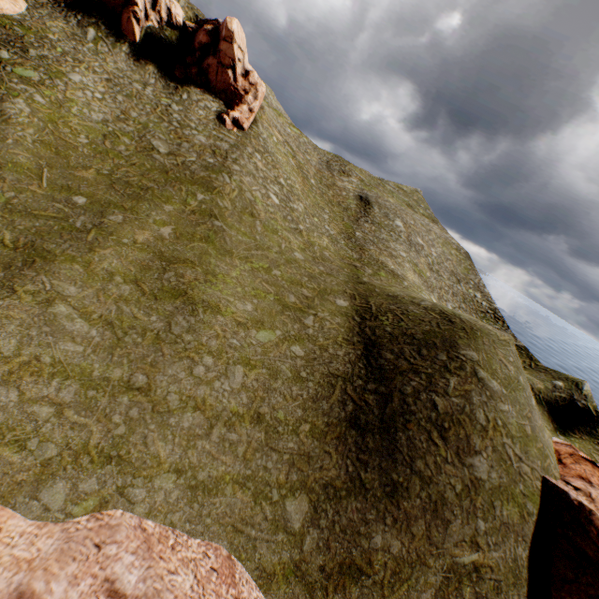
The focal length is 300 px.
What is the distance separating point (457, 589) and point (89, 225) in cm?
2914

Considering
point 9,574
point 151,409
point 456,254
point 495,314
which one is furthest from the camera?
point 456,254

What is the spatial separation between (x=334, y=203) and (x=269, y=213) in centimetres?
1800

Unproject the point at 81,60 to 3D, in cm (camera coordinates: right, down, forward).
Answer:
(-2108, -2317, 2902)

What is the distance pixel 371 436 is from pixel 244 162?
2936cm

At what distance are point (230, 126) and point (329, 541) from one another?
3949cm

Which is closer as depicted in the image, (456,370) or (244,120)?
(456,370)

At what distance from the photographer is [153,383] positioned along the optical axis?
1550 centimetres

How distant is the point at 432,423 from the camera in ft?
59.4

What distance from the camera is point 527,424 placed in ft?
66.2

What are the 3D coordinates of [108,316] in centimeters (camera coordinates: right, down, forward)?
(-1055, 95, 1652)

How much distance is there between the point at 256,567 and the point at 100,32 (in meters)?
48.0

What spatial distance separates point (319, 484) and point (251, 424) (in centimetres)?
474

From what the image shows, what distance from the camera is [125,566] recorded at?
34.9 feet

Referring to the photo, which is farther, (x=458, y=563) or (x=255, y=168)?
(x=255, y=168)

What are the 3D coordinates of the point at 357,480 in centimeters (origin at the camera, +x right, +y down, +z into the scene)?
(313, 969, 1603)

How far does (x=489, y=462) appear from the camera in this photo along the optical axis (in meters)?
17.6

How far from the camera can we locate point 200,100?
35625 mm

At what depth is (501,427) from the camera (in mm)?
18969

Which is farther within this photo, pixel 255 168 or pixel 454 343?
pixel 255 168

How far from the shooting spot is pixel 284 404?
1800 centimetres

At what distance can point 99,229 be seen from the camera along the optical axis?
19656 mm

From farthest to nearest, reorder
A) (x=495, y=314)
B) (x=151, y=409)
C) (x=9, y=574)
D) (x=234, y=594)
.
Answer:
(x=495, y=314) > (x=151, y=409) > (x=234, y=594) > (x=9, y=574)
